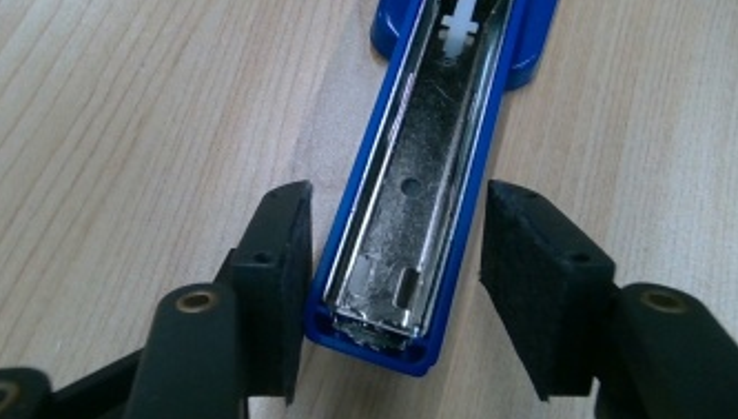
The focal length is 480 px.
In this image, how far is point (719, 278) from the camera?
12.6 cm

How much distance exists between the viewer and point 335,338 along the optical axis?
0.085 metres

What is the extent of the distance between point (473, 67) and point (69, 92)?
115 millimetres

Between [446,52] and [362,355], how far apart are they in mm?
71

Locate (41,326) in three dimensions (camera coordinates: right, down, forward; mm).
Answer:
(-82, 29, 117)

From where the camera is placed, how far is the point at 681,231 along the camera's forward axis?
12.9cm

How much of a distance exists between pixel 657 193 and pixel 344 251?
0.094 meters

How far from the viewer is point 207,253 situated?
0.123 meters

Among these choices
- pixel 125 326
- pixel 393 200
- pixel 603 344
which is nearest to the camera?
pixel 603 344

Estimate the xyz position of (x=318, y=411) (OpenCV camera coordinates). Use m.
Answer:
(-0.012, 0.047, 0.114)

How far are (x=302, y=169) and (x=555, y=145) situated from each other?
7.0 cm

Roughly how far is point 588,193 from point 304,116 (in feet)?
0.264

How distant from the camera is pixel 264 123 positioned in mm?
135

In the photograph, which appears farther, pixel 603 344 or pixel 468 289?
pixel 468 289

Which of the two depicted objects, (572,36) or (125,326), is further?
(572,36)

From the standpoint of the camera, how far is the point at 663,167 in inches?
5.28

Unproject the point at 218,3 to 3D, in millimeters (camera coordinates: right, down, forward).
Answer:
(-47, -65, 146)

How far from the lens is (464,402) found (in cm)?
11.6

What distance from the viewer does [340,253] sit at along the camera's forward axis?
0.287 ft

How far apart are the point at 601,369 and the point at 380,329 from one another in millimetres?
39

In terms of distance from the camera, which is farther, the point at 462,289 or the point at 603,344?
the point at 462,289

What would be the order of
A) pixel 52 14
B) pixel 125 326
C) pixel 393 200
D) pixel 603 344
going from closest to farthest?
pixel 603 344 → pixel 393 200 → pixel 125 326 → pixel 52 14

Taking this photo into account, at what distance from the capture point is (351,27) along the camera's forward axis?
0.474 feet
